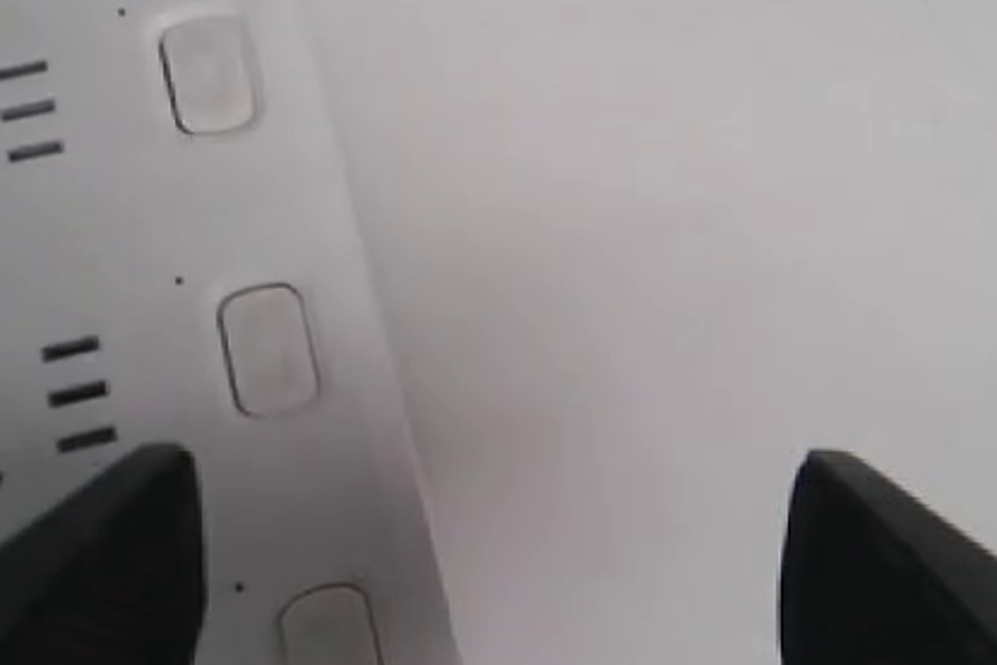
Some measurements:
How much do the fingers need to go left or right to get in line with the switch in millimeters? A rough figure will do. 20 mm left
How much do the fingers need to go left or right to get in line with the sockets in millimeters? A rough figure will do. 61 mm left
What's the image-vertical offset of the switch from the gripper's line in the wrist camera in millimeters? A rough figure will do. 25 mm down
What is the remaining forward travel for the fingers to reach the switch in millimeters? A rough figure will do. ~20 mm
